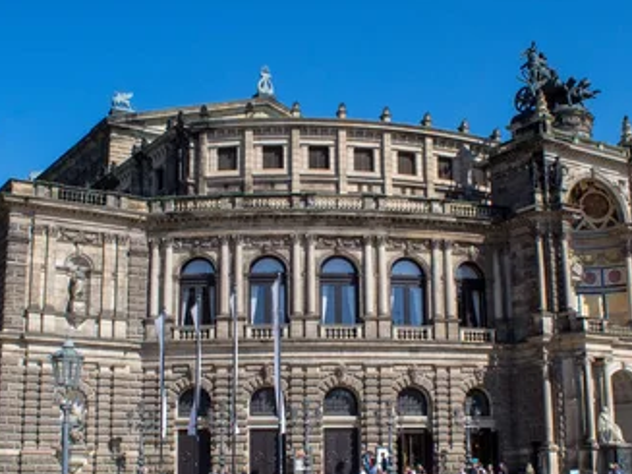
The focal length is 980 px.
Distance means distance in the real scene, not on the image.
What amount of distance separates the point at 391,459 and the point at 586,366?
1113cm

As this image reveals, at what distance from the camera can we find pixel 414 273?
176 feet

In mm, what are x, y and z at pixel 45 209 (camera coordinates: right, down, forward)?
(-13498, -1349, 49046)

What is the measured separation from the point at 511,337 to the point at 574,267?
593 cm

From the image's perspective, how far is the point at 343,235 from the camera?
5234 cm

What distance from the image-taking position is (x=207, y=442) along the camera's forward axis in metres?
50.1

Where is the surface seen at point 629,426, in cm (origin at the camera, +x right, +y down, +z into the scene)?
(1757, 1063, 5520)

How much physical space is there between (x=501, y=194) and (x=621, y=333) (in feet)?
33.8

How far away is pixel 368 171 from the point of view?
5872cm

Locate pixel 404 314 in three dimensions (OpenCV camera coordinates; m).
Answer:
(4.83, 4.20, 53.44)

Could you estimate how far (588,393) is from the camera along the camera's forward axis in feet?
165

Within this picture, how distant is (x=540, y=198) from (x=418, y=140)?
9580 millimetres

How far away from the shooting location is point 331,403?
167ft

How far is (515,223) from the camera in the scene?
5434 cm

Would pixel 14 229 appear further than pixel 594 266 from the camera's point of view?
No

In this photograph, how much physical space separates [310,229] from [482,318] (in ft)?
36.4

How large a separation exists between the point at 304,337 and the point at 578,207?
18573 mm

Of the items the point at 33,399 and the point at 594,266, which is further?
the point at 594,266

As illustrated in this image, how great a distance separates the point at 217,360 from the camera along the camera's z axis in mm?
50213

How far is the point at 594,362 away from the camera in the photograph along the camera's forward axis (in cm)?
5179
